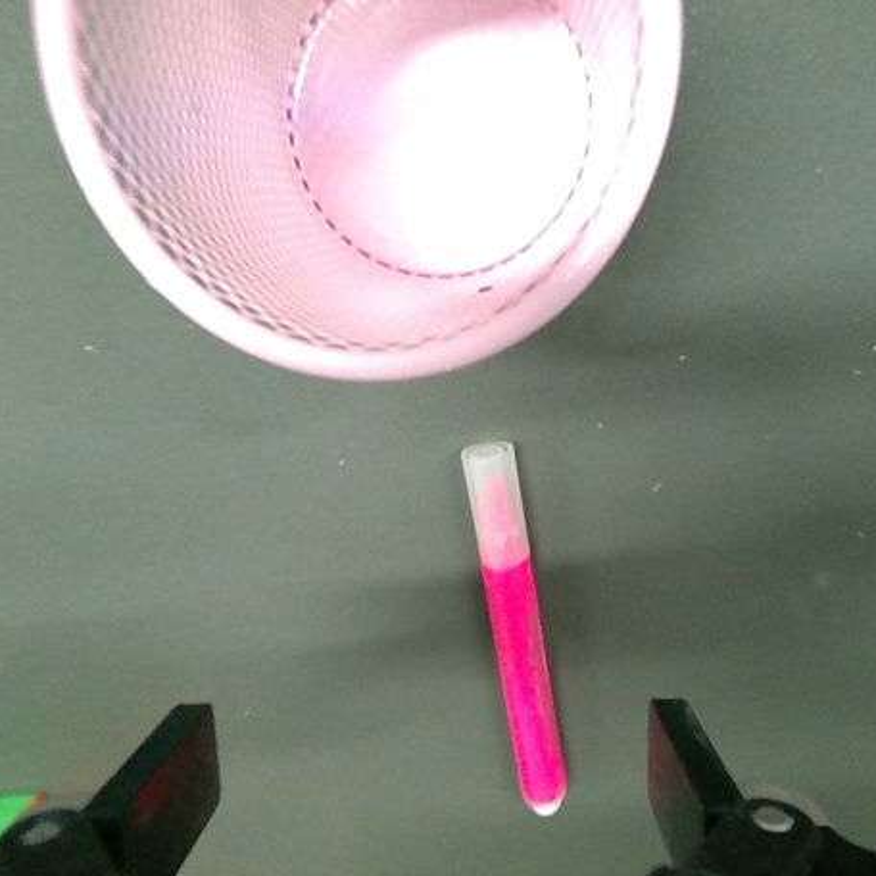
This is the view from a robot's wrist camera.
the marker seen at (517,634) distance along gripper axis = 7.1 cm
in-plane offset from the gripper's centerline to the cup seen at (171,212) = 4.1 cm to the left, 10.8 cm up
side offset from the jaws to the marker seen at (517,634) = 2.1 cm to the right
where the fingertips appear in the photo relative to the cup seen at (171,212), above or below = below
